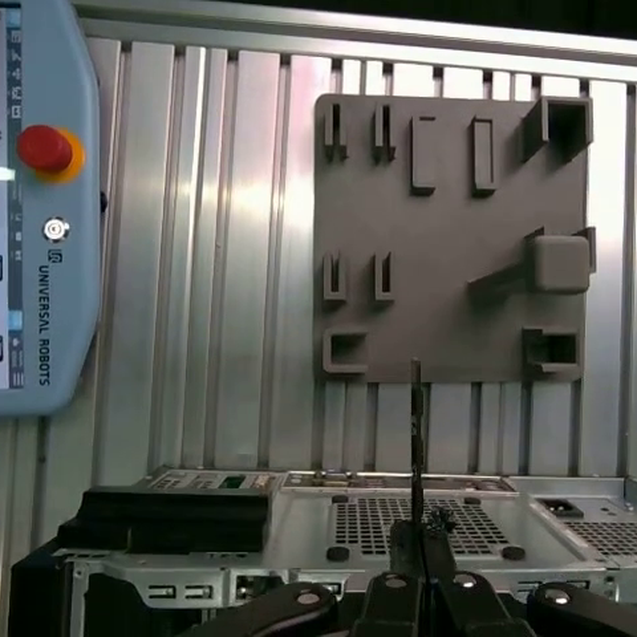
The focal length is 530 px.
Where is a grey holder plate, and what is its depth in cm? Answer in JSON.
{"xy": [455, 248], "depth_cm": 39.8}
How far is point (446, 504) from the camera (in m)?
0.32
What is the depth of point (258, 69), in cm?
39.7
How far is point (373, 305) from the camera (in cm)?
39.3
